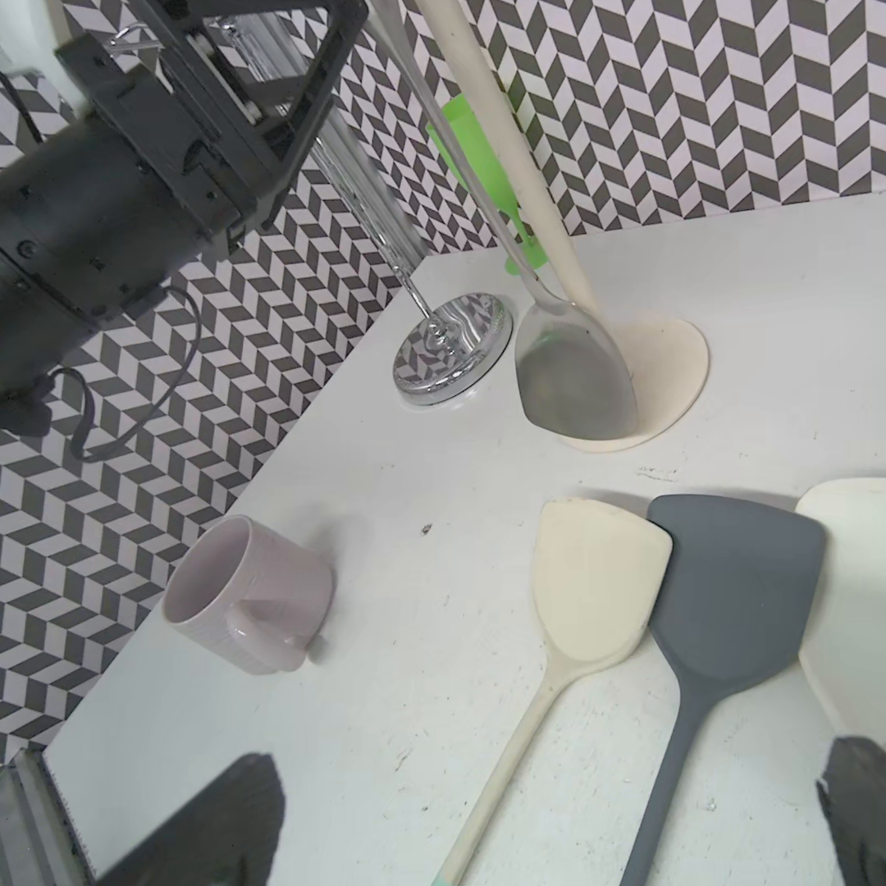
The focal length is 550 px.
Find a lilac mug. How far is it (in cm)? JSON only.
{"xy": [247, 594], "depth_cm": 40.6}
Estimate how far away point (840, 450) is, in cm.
33.5
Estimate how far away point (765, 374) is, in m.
0.396
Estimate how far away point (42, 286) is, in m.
0.207
